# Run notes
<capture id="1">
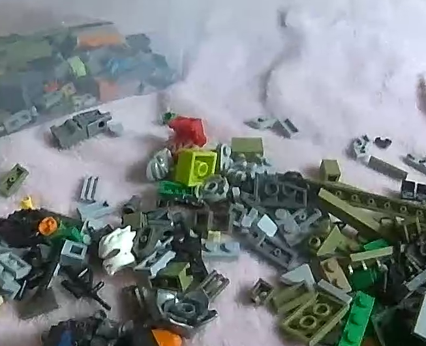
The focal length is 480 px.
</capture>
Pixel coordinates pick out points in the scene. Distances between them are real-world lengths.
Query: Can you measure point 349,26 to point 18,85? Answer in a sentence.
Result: It's about 30.0 cm.
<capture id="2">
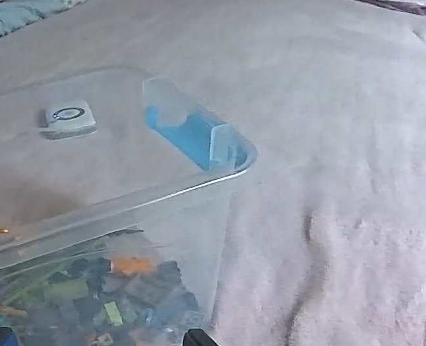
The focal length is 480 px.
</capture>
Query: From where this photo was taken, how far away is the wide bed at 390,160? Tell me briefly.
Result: Maybe 56.6 cm.
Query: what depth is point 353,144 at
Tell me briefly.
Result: Around 59.5 cm.
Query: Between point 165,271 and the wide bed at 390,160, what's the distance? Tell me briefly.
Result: Around 38.6 cm.
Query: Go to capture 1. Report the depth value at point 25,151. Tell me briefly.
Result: Maybe 25.6 cm.
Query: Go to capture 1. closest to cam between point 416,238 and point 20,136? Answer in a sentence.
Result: The closer one is point 416,238.
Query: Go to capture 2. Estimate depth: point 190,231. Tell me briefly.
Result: Roughly 27.0 cm from the viewpoint.
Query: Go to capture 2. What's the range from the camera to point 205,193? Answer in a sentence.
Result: I'd say 25.3 cm.
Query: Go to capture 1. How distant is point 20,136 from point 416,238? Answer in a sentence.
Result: It's about 21.8 cm.
